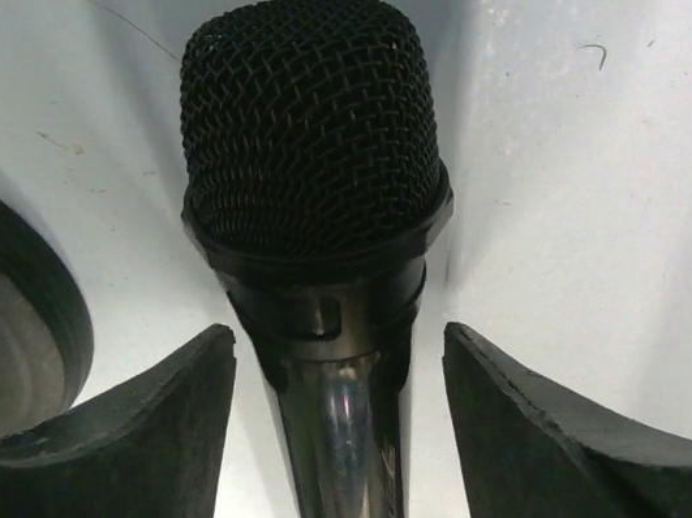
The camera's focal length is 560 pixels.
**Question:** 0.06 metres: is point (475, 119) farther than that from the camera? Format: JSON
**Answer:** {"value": true}

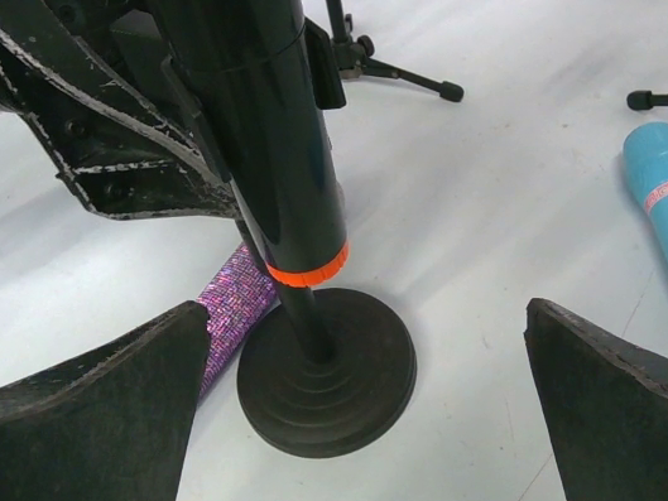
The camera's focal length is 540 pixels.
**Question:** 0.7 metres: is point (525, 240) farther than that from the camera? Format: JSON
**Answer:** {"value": false}

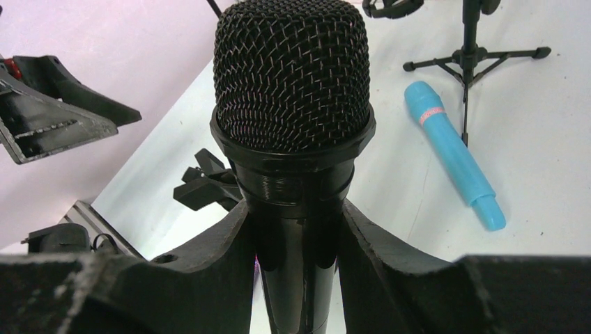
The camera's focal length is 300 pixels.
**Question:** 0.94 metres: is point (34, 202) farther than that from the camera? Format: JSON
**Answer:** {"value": false}

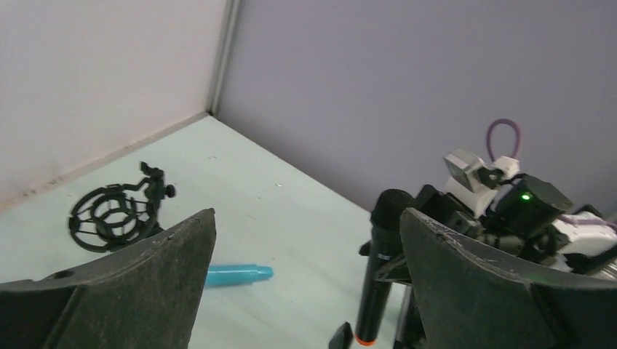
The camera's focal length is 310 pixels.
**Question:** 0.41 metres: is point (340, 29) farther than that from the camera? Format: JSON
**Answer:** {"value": true}

